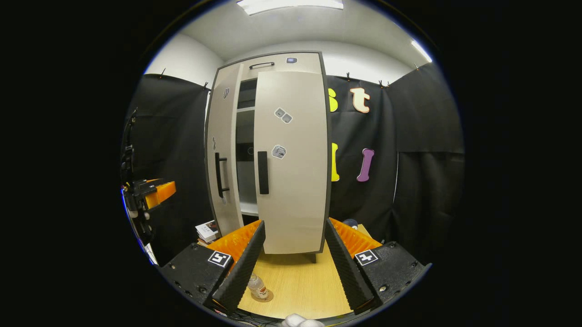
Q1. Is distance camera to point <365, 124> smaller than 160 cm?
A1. Yes

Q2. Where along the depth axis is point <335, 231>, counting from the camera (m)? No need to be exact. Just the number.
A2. 0.11

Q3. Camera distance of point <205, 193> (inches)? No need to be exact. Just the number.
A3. 31

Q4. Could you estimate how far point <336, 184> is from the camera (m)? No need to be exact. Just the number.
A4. 1.01

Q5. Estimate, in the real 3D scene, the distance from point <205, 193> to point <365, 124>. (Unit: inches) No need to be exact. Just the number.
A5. 53

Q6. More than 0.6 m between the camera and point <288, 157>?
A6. No

